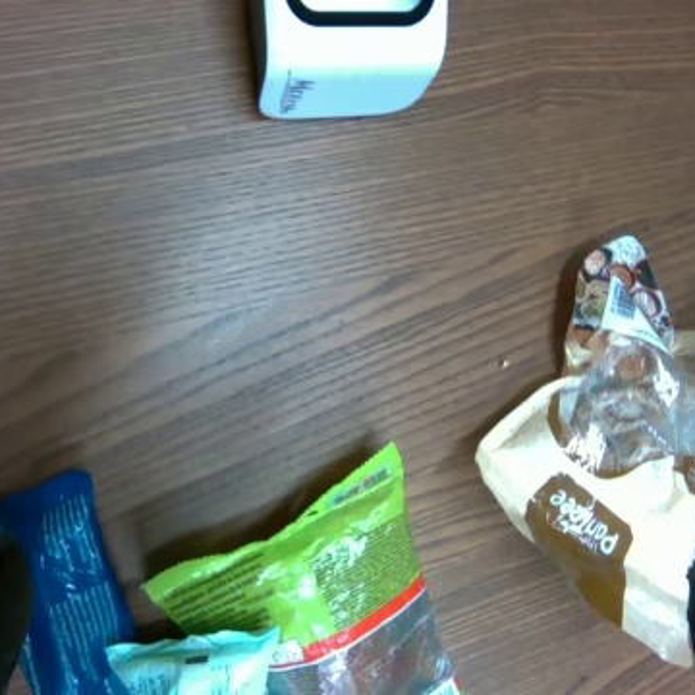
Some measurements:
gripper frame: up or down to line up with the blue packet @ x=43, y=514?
down
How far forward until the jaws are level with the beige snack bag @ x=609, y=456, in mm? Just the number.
235
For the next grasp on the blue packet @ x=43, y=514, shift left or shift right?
left
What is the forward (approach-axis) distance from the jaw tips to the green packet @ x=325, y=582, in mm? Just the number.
163
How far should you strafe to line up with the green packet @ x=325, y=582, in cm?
1.5 to the left
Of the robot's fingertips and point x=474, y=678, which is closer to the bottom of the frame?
point x=474, y=678
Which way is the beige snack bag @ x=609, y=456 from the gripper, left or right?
right
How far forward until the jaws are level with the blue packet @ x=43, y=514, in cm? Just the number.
15.5
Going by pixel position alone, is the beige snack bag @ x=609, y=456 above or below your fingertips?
above
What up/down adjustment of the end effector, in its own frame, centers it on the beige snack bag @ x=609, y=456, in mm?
149 down
